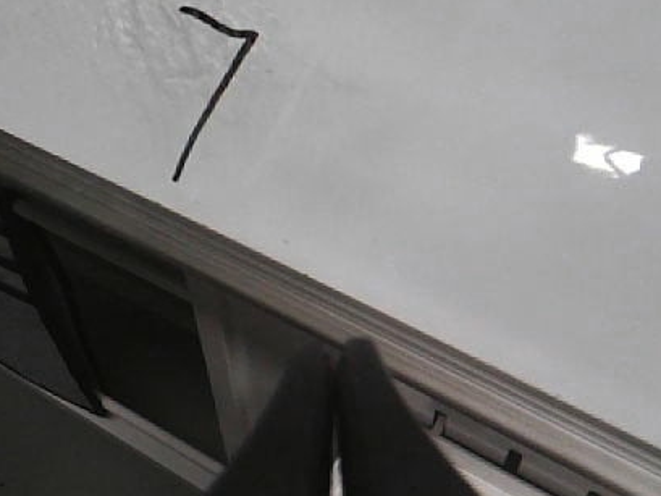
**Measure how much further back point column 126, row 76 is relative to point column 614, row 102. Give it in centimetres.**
Roughly 7 cm.

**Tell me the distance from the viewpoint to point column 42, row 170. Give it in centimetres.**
Roughly 35 cm.

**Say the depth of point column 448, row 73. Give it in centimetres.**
Roughly 27 cm.

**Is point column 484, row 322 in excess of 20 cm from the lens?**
Yes.

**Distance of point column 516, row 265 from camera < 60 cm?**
Yes.

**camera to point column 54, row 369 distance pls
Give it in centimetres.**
Roughly 67 cm.

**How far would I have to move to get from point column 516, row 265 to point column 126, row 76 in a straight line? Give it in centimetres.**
Roughly 18 cm.

